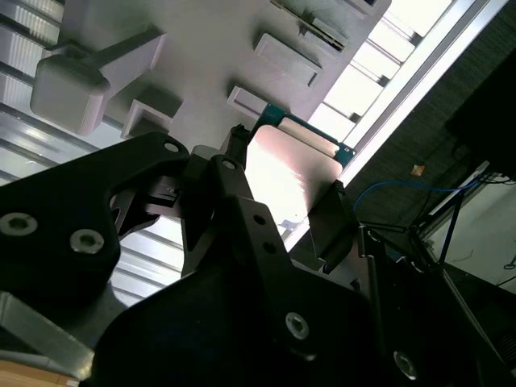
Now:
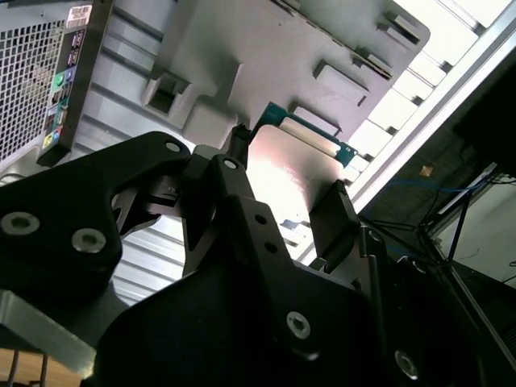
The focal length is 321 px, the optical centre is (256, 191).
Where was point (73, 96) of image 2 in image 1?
out of view
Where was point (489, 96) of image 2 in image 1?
[482, 91]
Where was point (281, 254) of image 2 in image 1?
on the gripper
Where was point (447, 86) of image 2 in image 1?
[416, 62]
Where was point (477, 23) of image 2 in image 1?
out of view
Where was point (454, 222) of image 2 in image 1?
[446, 224]
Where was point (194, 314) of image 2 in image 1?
on the gripper
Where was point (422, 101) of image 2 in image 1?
[388, 81]
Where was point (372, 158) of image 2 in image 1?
hidden
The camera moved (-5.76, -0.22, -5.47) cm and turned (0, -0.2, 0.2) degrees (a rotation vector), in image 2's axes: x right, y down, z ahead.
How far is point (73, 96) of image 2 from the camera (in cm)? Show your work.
Same point in image 1: out of view, so can't triangulate
Depth by eye: about 31.6 cm
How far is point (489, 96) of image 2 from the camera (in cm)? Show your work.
Same point in image 1: (482, 91)
Lens distortion: small
Without the rotation = (482, 91) rotated by (0, 0.2, -0.2) degrees = (483, 90)
Disparity in x = 483 - 489 = -6 px, too small to triangulate
Depth by eye: about 110.4 cm
